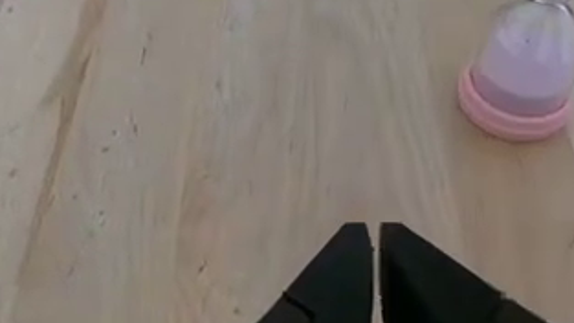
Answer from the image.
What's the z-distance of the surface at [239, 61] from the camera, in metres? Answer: 0.246 metres
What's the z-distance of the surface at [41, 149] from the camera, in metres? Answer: 0.222 metres
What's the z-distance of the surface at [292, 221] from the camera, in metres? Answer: 0.199 metres
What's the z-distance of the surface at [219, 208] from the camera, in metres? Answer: 0.204 metres
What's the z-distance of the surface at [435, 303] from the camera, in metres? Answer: 0.072 metres
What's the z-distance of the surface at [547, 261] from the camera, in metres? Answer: 0.186 metres
